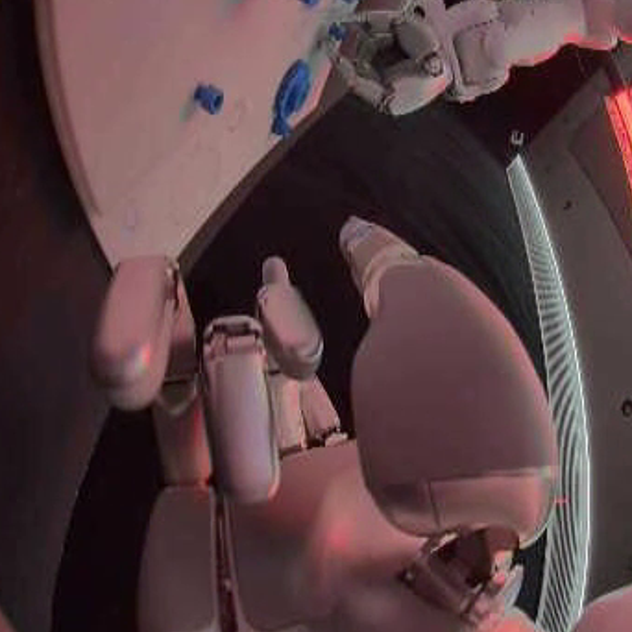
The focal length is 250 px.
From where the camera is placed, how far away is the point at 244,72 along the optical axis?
0.156 meters

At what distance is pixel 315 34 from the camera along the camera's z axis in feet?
0.701

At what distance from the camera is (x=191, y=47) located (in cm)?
9.6

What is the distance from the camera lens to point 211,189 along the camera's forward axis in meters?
0.225

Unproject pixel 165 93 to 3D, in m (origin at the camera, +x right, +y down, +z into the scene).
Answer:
(-0.085, -0.093, 0.101)

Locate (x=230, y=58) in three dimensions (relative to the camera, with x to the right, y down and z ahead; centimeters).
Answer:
(-6.4, -13.7, 12.9)

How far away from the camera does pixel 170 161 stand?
0.466 ft

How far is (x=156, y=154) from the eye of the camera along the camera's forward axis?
123 mm

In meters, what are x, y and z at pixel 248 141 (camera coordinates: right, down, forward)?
(-0.078, -0.150, 0.241)

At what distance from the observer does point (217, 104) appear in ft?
0.406

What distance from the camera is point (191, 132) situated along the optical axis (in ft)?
0.472

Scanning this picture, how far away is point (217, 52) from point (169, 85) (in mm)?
39

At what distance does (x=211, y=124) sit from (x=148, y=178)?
0.063m

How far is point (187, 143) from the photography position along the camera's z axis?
147 millimetres

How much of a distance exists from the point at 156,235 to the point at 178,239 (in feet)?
0.134
